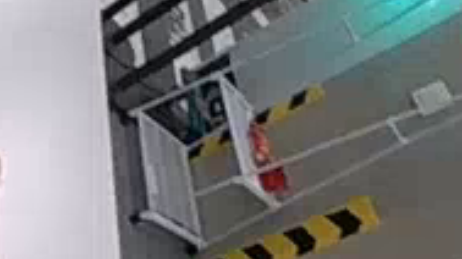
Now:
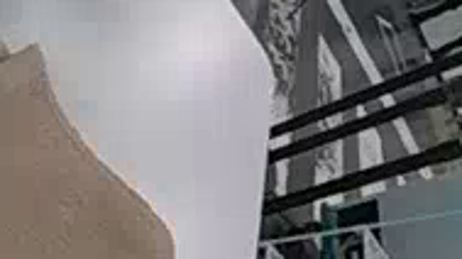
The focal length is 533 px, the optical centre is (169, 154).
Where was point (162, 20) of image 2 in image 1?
out of view
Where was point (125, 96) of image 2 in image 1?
out of view
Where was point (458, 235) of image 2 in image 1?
[296, 65]
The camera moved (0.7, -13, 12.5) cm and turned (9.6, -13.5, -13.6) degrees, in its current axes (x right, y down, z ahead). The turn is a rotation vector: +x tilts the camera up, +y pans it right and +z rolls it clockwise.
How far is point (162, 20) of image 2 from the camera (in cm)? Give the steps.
In image 1: out of view, so can't triangulate
Estimated depth ≈ 53.4 cm
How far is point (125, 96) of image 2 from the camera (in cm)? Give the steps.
In image 1: out of view, so can't triangulate
Estimated depth ≈ 44.3 cm
